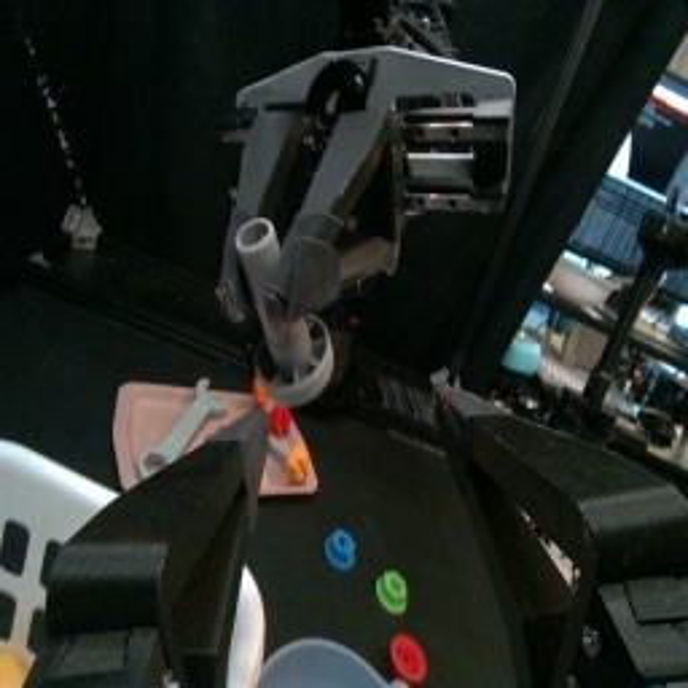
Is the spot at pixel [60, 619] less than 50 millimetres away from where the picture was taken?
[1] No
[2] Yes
[1]
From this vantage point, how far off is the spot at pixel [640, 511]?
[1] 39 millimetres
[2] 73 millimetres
[2]
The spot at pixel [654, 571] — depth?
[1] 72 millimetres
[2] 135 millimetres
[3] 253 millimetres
[1]
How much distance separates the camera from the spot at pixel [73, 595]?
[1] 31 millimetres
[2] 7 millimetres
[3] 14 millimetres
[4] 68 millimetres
[4]
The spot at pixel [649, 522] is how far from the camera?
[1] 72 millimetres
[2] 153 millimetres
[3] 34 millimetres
[1]
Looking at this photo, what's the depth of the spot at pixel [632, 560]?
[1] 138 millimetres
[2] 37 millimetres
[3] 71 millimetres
[3]
